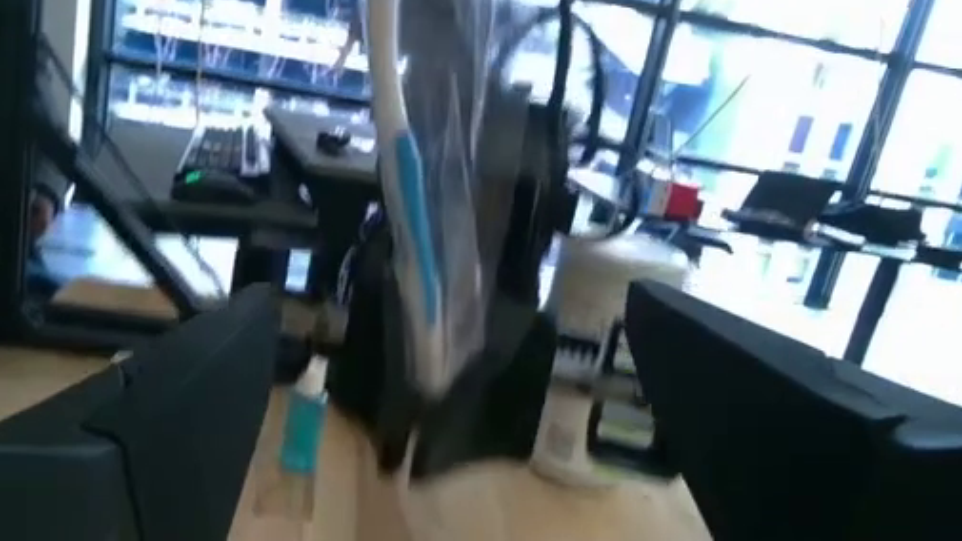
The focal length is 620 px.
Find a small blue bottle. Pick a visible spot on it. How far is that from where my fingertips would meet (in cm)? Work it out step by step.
Where the fingertips would meet: at (464, 300), depth ≈ 10.9 cm
Small blue bottle: at (305, 410), depth ≈ 48.5 cm
Forward = object depth - fingertip depth = 48.5 - 10.9 = 37.6 cm
Right of the fingertips ≈ -8.9 cm
Down from the fingertips ≈ 15.1 cm
Total distance = √(forward² + right² + down²) = √(37.6² + (-8.9)² + 15.1²) = 41.5 cm
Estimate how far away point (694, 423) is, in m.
0.085
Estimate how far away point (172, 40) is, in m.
3.319
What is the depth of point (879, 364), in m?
3.191
